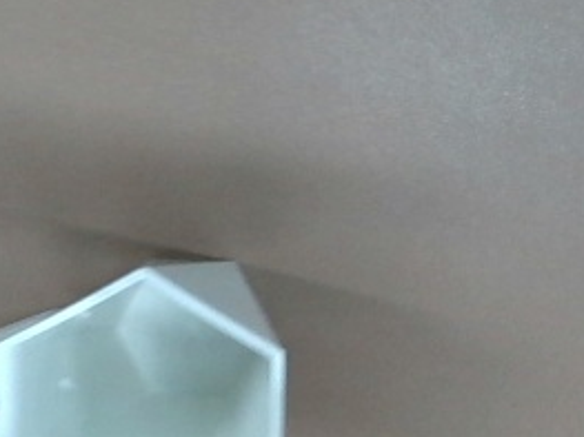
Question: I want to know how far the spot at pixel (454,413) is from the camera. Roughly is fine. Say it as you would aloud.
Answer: Three hundred thirty-seven millimetres

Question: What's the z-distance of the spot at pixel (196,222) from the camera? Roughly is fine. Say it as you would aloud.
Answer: Three hundred thirty-two millimetres

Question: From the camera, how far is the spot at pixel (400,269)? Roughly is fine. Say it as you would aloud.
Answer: Three hundred thirty-two millimetres

